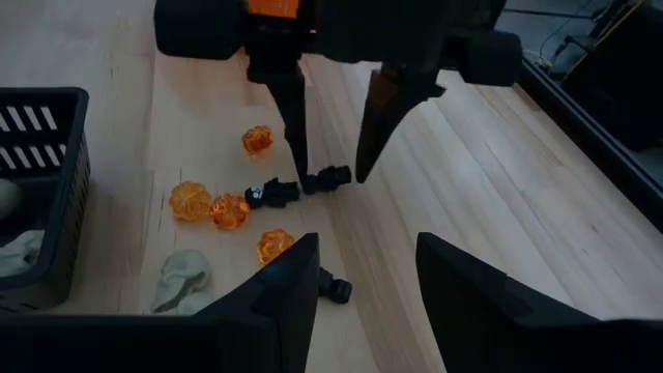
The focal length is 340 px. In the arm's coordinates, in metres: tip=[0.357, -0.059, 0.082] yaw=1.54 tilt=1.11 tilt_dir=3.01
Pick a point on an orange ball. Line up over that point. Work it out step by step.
Orange ball: pixel (229, 210)
Spot straight below the gripper: (322, 337)
Error right in the picture ≈ -0.059 m
Error up in the picture ≈ 0.066 m
Picture right, in the arm's axes = (cos(yaw), sin(yaw)) = (cos(1.54), sin(1.54)) = (0.031, 1.000)
Picture up, in the arm's axes = (-sin(yaw), cos(yaw)) = (-1.000, 0.031)
Move = error right × picture right + error up × picture up = -0.059 × (0.031, 1.000) + 0.066 × (-1.000, 0.031) = (-0.068, -0.057) m
New position = tip + move = (0.357, -0.059) + (-0.068, -0.057) = (0.289, -0.116) m
Distance to move = √((-0.068)² + (-0.057)²) = 0.089 m
Lined up before moving (within 0.02 m)? 0.089 ≥ 0.02, so no
